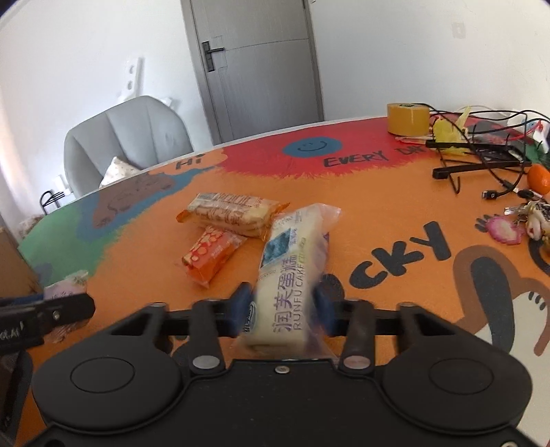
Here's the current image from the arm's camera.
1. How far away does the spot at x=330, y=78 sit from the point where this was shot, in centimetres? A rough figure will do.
149 centimeters
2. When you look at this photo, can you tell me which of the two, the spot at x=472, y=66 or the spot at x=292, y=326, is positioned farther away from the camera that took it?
The spot at x=472, y=66
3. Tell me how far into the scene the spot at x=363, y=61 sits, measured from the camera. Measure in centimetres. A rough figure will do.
105 centimeters
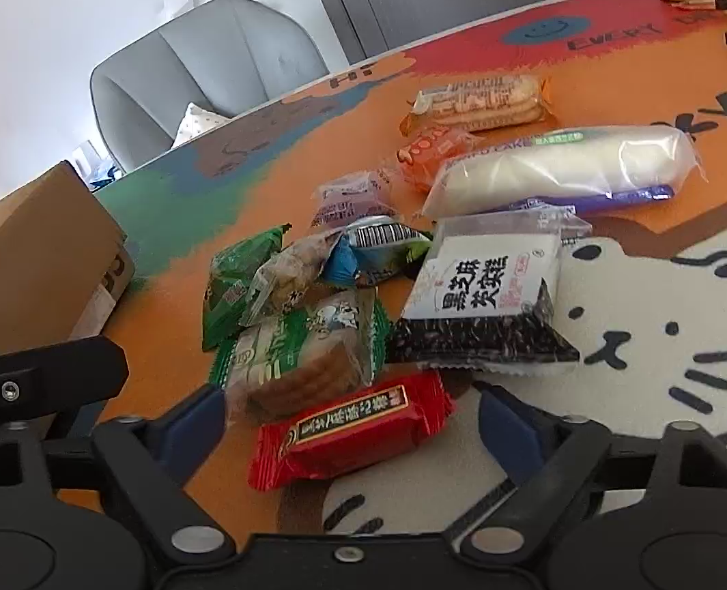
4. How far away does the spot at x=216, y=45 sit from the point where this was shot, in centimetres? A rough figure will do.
93 centimeters
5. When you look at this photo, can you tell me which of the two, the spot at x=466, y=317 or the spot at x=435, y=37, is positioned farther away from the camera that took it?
The spot at x=435, y=37
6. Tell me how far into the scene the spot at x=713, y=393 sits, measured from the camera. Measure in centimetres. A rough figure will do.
13 centimeters
